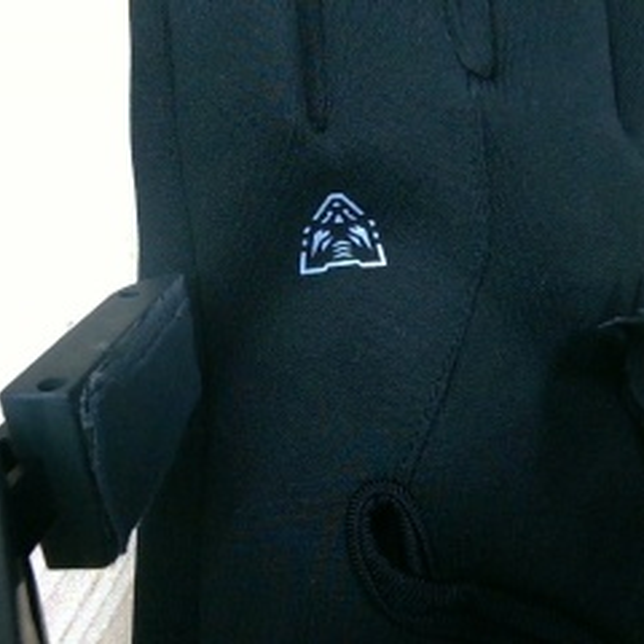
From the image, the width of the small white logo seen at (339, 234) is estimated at 1.3 cm.
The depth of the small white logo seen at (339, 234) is 9.9 cm.
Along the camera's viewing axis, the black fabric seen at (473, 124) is 10.2 cm out.
